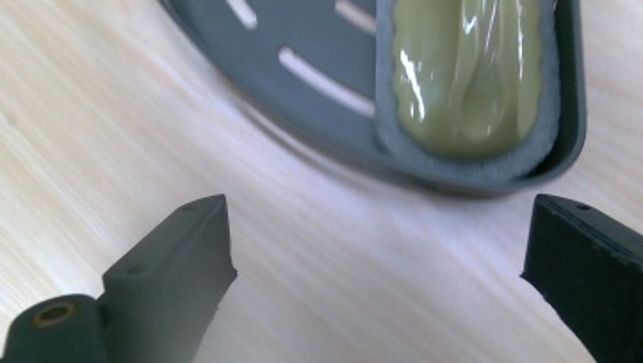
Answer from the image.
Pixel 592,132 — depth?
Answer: Approximately 181mm.
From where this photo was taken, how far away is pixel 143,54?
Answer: Approximately 219mm.
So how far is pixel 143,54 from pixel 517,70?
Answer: Approximately 189mm.
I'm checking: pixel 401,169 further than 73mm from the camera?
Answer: Yes.
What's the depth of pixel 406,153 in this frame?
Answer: Approximately 163mm.
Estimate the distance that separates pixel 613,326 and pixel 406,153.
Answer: Approximately 105mm.
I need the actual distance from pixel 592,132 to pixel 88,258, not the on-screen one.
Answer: Approximately 262mm.
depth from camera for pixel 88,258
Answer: Approximately 205mm.
